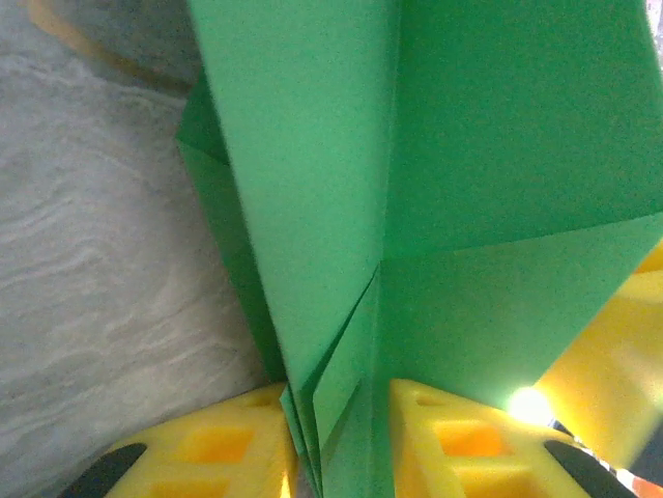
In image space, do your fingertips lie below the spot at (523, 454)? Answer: No.
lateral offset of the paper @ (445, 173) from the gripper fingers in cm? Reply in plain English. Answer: The lateral shift required before the jaws line up with the paper @ (445, 173) is 1.8 centimeters to the right.
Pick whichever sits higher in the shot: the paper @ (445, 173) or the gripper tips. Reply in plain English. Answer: The paper @ (445, 173) is higher in the shot.
